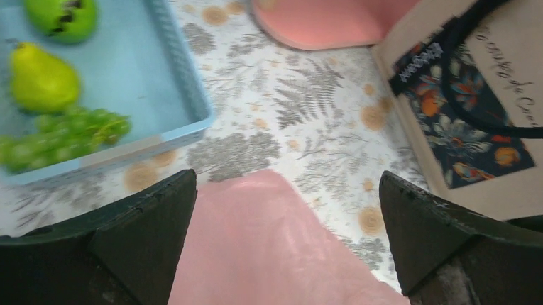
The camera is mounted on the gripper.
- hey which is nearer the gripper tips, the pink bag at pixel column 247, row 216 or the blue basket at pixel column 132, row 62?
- the pink bag
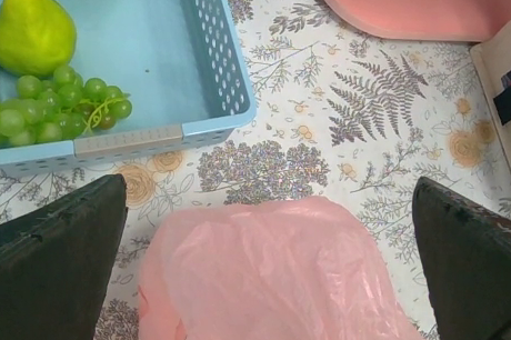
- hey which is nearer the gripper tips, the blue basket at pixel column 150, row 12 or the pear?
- the pear
